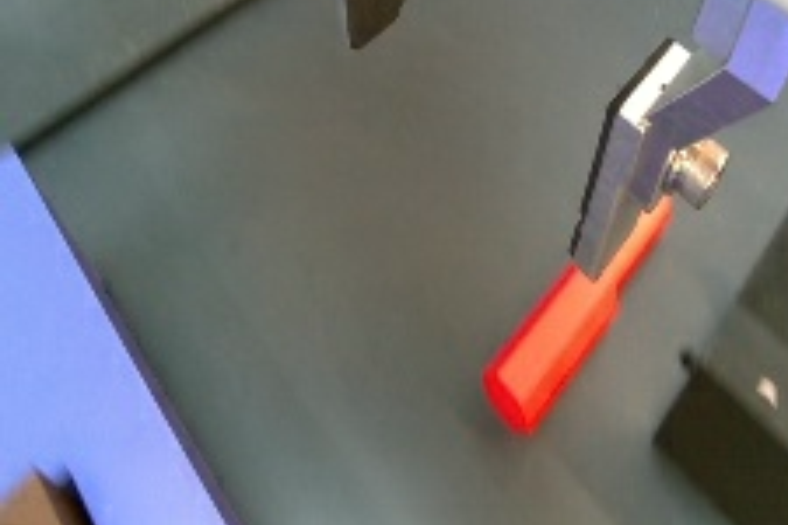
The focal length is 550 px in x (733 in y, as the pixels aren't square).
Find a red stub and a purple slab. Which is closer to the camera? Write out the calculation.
Red stub: at (558, 334), depth ≈ 19.7 cm
Purple slab: at (75, 400), depth ≈ 14.9 cm
Depths: 14.9 < 19.7
Answer: purple slab
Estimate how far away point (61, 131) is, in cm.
27.1
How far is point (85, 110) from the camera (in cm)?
27.8
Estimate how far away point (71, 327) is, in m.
0.160
